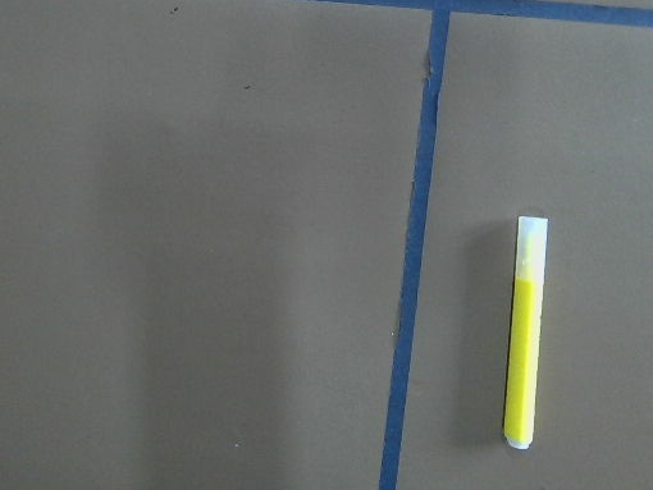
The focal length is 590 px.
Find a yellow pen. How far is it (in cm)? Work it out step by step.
Position in the image: (533, 228)
Opposite edges: (517, 448), (533, 218)
Apparent size = √((533 − 517)² + (448 − 218)²) = 231 px
Real size ≈ 13.2 cm
Distance = focal length × real size ÷ apparent size = 590 × 13.2 ÷ 231 = 33.7 cm
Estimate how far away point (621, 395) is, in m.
0.342
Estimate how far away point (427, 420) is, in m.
0.352
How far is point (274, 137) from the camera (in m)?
0.356
